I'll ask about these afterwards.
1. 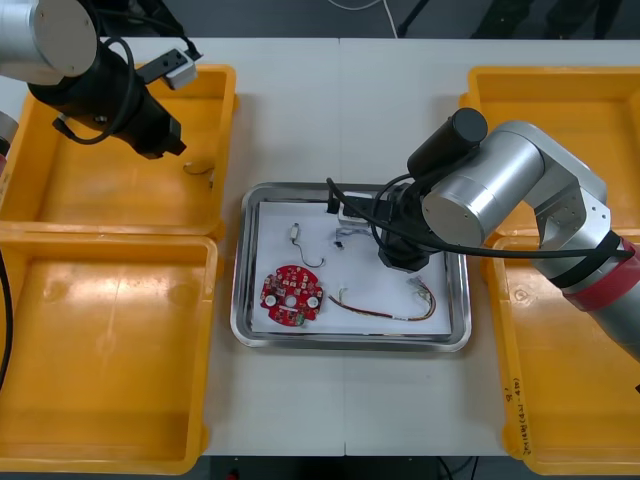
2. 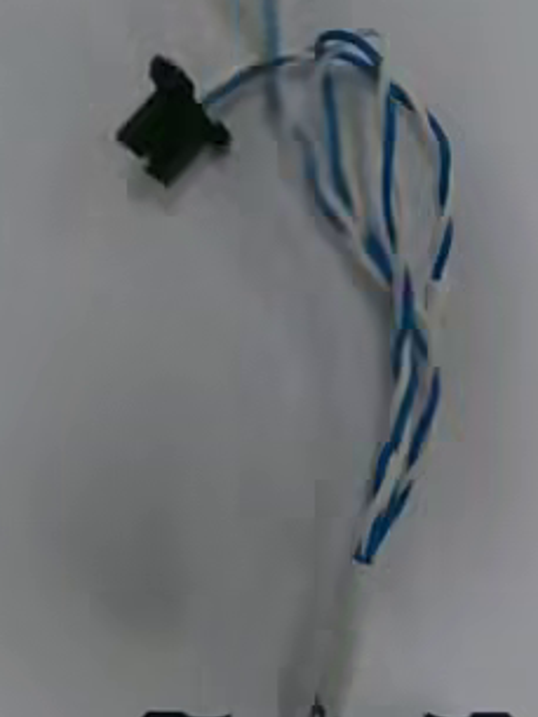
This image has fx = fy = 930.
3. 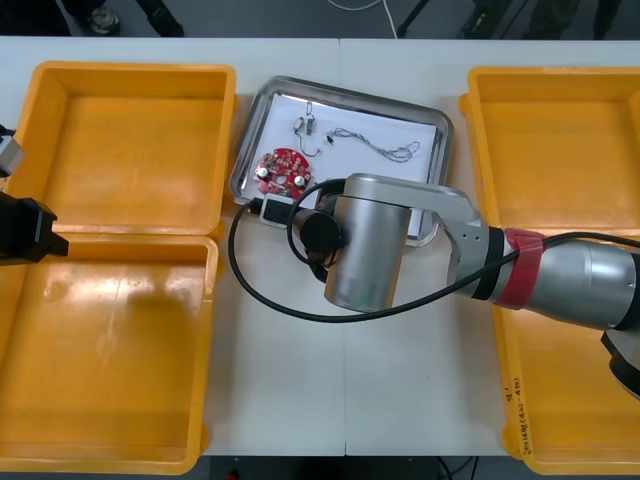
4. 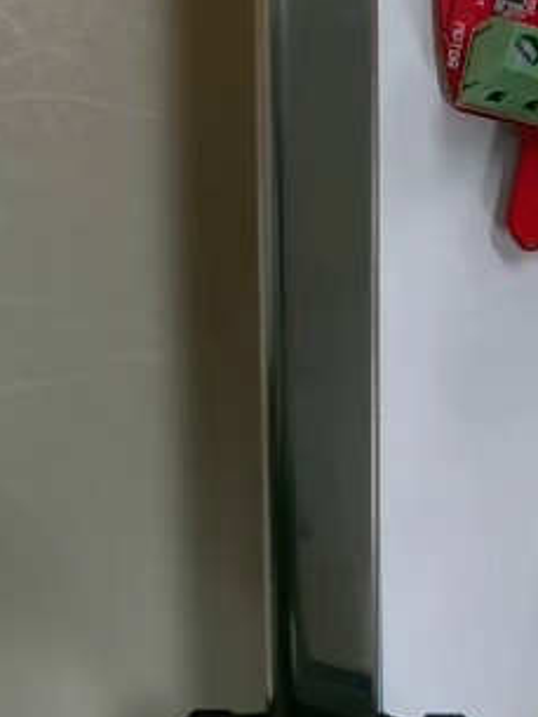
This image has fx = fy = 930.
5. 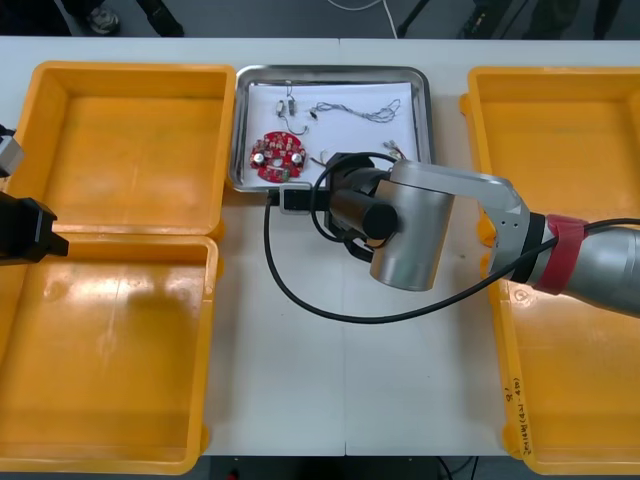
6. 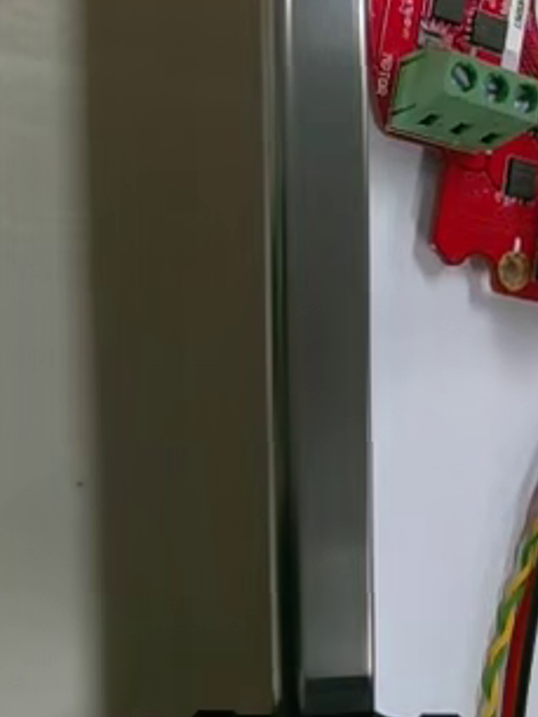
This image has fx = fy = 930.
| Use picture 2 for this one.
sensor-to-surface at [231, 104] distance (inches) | 4.4 |
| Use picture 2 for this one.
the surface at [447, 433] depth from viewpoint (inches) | 4.7 |
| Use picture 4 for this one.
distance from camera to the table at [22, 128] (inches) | 4.1 |
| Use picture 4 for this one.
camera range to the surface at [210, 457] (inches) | 4.7 |
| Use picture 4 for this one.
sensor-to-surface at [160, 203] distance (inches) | 4.4 |
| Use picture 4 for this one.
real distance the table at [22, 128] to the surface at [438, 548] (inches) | 3.1 |
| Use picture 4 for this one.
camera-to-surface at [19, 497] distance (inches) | 4.5 |
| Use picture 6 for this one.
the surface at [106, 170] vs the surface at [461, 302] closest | surface at [106, 170] |
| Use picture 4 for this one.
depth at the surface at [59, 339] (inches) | 4.4 |
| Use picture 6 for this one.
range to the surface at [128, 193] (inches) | 4.7 |
